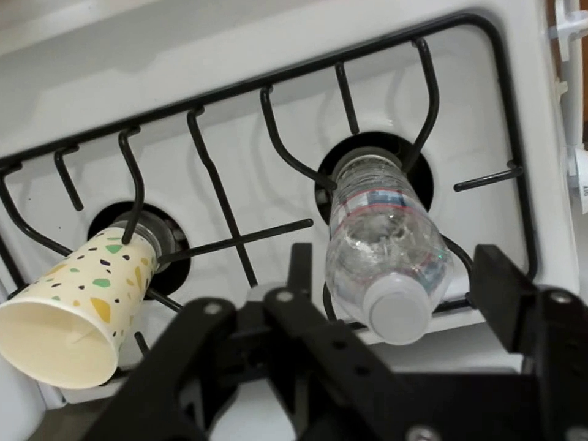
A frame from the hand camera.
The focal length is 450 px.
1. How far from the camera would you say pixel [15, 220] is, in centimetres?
approx. 39.7 centimetres
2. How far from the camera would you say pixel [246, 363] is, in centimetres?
approx. 11.6 centimetres
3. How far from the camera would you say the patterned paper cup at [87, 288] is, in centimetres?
approx. 31.7 centimetres
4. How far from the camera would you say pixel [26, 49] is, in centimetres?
approx. 36.3 centimetres
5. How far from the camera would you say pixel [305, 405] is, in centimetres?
approx. 10.3 centimetres
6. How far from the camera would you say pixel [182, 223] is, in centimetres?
approx. 41.2 centimetres
